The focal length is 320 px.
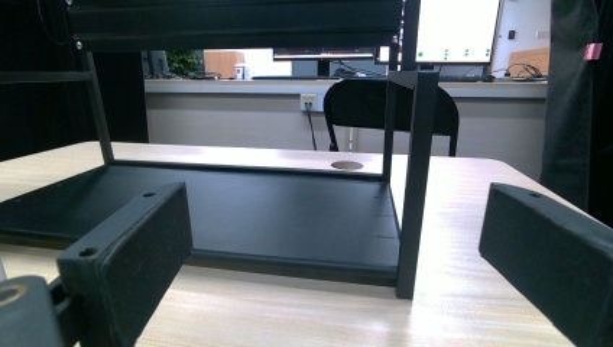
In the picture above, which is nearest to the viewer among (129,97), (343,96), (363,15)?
(363,15)

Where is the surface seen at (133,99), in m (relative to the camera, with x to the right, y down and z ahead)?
(-0.799, -0.343, 1.448)

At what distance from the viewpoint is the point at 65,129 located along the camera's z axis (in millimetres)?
1419

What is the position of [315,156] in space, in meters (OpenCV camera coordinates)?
(0.020, -0.035, 0.668)

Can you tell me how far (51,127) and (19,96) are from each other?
15.9cm

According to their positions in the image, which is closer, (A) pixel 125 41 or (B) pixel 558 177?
(A) pixel 125 41

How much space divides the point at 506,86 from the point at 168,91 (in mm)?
1657

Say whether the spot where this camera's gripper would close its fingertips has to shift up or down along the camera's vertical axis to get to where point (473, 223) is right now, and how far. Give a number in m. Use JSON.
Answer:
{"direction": "down", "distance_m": 0.051}

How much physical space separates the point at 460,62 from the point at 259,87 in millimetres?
1073

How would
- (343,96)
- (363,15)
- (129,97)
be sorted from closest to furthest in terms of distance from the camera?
(363,15)
(343,96)
(129,97)

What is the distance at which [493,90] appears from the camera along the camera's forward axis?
138.5 cm

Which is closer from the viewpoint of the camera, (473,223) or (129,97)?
(473,223)

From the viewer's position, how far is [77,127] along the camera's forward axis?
136.6cm

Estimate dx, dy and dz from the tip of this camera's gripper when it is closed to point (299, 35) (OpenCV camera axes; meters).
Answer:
(-0.015, -0.144, 0.199)

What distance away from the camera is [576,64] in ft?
3.62

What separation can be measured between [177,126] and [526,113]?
1.75 m

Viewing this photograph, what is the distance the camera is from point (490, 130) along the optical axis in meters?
1.44

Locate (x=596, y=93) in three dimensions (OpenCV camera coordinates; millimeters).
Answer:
(982, -271, 1060)

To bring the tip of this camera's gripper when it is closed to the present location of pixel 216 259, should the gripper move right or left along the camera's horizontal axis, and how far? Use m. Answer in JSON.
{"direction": "left", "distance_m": 0.086}

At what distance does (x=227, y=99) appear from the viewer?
1.68 meters

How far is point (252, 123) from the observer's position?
169.6 centimetres

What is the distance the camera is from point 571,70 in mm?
1119

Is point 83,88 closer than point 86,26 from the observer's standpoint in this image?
No

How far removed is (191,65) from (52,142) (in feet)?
8.75

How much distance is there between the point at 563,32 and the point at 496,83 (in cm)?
29.8

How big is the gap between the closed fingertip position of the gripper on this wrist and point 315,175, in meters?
0.38

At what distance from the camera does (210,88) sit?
1659 mm
